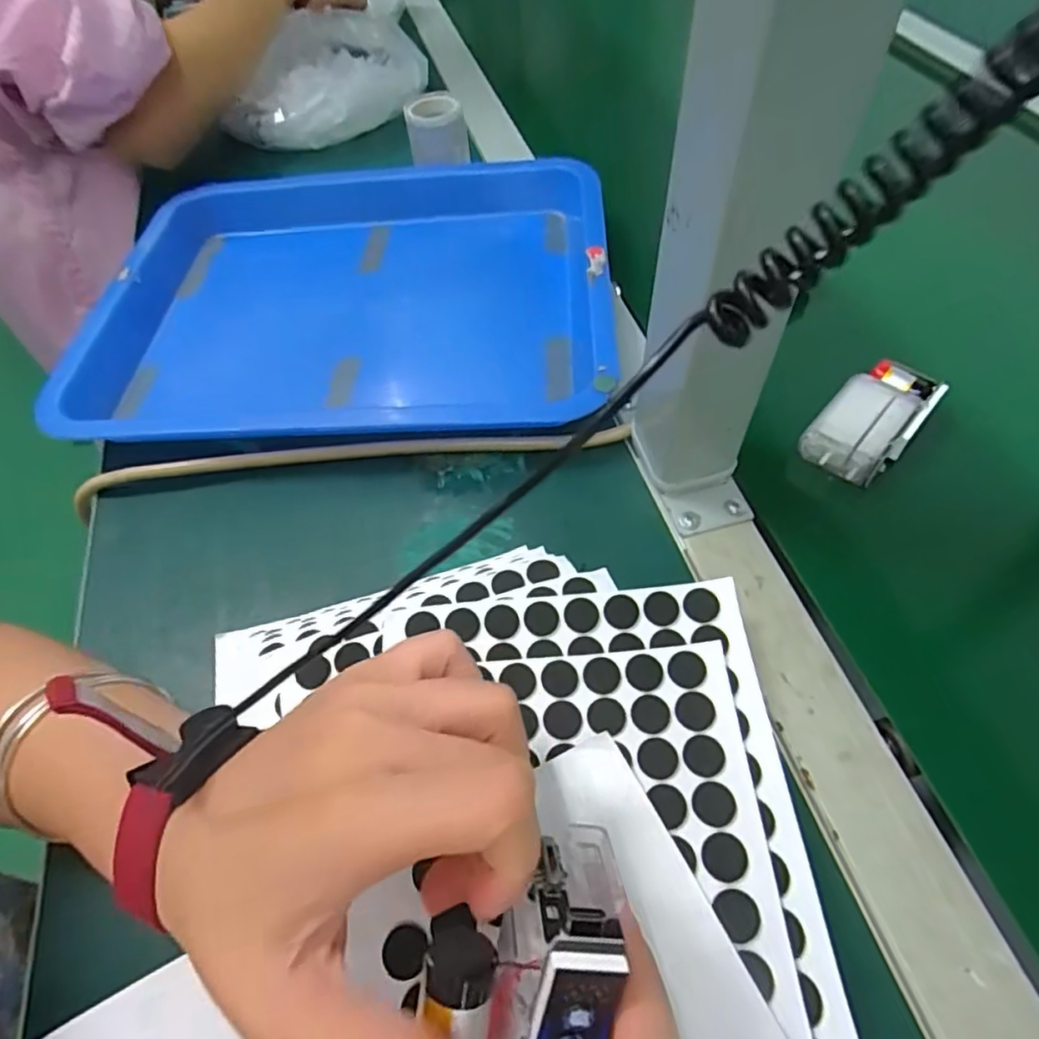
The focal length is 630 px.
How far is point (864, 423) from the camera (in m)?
0.33
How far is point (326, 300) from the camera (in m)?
0.40
